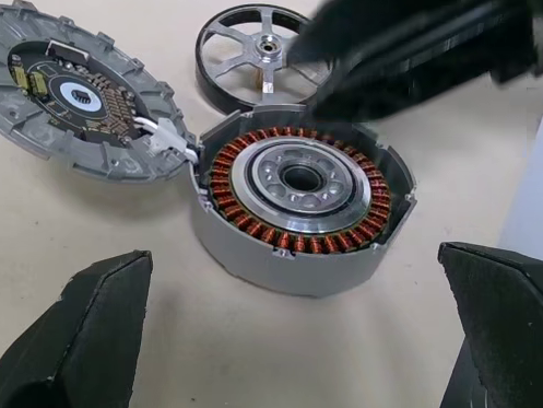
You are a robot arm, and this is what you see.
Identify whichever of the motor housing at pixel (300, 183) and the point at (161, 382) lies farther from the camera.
the motor housing at pixel (300, 183)
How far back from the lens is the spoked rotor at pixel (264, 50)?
Roughly 20.7 centimetres.
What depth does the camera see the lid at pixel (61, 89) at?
Roughly 13.1 centimetres from the viewpoint.
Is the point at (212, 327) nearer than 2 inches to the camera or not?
no
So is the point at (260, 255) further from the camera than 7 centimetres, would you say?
yes
